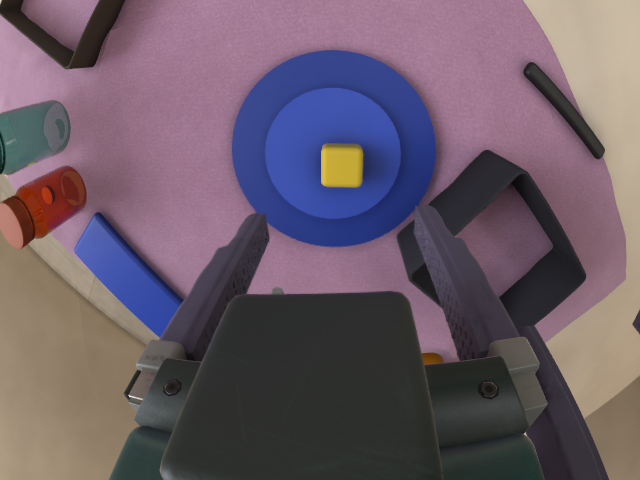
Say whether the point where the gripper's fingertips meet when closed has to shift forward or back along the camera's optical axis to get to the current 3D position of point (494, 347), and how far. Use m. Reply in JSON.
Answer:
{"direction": "back", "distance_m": 0.098}

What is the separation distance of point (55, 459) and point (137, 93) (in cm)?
157.2

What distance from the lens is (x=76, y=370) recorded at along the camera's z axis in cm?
113.6

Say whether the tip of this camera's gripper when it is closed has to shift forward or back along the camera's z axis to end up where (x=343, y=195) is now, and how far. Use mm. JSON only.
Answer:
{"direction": "forward", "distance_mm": 112}

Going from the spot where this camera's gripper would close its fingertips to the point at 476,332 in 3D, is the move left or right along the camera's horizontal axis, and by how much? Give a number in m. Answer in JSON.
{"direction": "right", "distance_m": 0.034}

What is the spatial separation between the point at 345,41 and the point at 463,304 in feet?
0.766

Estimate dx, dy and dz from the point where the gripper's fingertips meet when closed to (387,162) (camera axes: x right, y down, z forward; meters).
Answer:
(0.048, -0.058, 0.094)

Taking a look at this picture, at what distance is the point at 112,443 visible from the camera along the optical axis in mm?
1022

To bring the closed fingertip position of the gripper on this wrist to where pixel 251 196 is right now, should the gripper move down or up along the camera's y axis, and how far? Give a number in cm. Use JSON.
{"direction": "up", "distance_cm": 3.2}

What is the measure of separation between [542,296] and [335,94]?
11.52 inches

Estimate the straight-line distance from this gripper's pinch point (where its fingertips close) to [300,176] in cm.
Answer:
12.0

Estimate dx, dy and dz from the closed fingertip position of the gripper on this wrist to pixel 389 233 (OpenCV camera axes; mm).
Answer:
(58, 3, 136)

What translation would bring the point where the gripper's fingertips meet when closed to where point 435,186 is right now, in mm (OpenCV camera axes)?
(99, -41, 110)

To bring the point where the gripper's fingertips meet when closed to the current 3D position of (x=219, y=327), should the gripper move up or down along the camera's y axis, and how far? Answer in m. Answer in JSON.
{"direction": "down", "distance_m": 0.023}

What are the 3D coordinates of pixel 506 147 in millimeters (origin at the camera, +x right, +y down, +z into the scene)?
(179, -89, 251)

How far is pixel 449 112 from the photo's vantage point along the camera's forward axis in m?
0.246

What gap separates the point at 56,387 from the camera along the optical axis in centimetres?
99.4

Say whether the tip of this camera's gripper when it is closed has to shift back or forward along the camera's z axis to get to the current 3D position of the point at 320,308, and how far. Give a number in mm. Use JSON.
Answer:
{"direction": "back", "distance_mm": 121}

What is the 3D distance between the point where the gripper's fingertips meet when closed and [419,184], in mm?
138

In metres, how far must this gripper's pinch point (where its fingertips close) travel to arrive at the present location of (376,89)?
0.140
